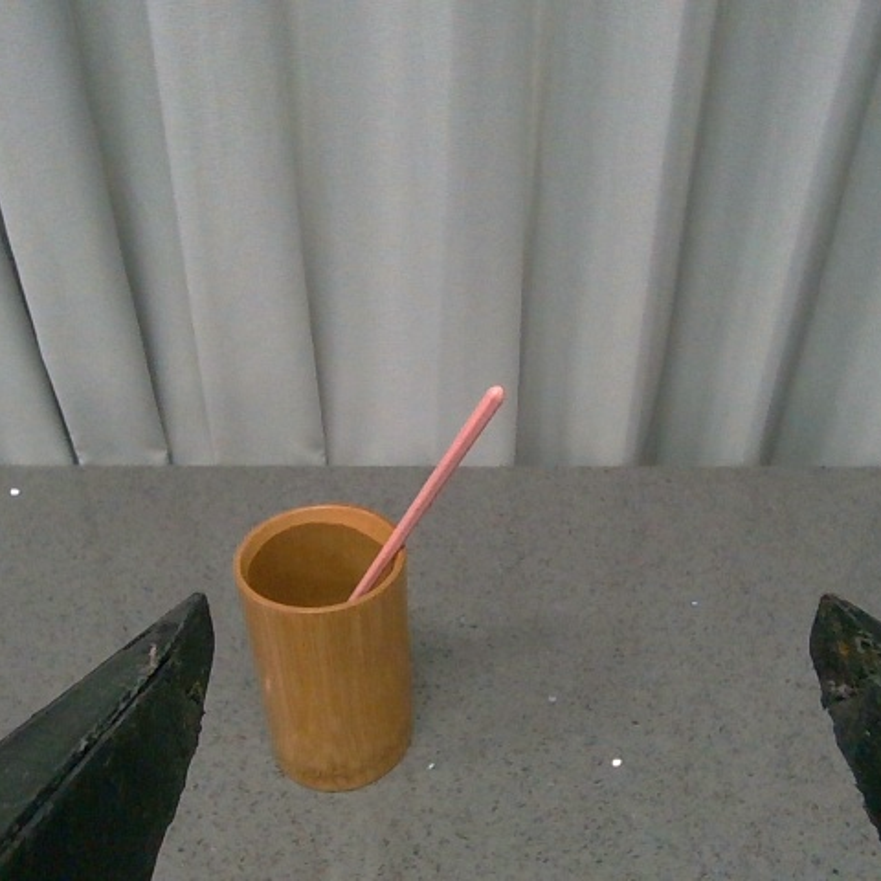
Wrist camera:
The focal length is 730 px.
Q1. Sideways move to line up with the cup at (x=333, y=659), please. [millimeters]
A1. 56 mm to the left

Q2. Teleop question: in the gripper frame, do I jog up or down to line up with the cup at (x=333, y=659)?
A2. down

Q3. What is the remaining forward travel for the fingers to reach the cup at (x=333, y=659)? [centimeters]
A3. 16.3 cm

